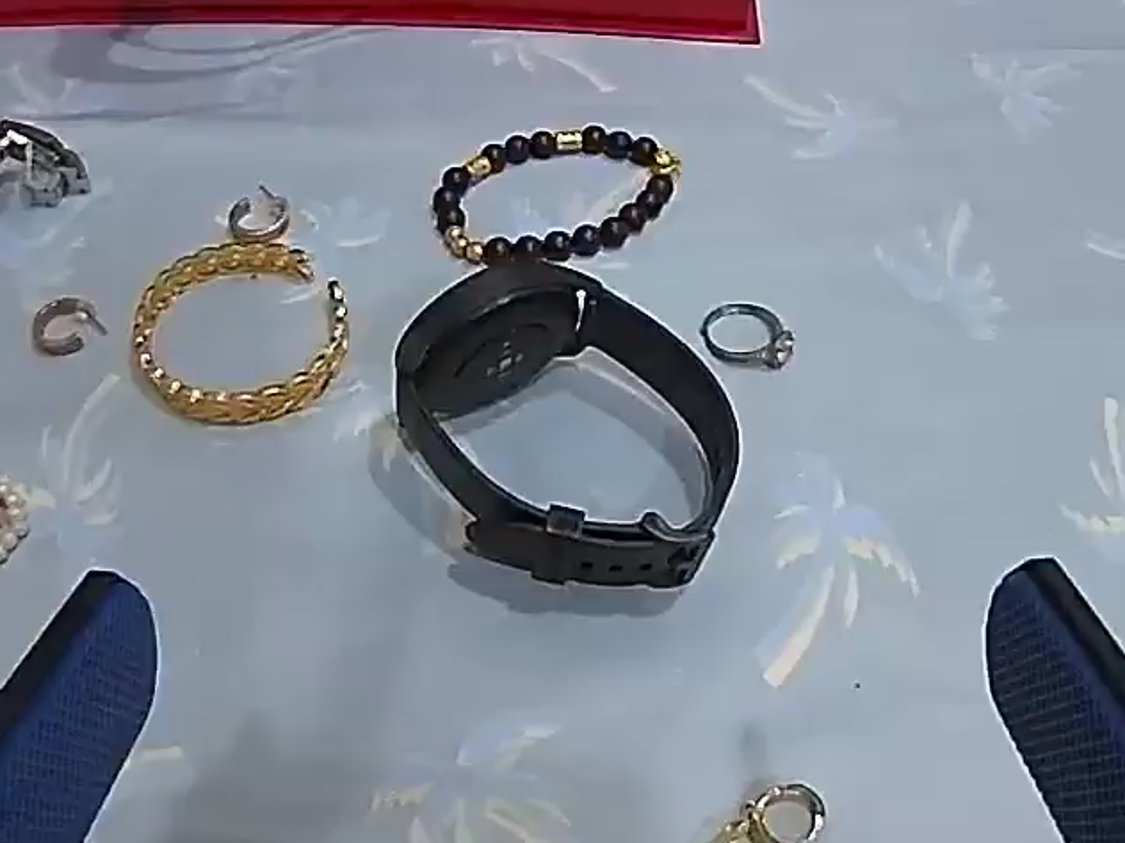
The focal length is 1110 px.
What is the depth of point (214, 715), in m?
0.211
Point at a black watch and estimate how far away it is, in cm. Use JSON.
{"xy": [502, 322], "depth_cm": 24.5}
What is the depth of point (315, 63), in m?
0.368
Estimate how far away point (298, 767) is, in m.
0.204
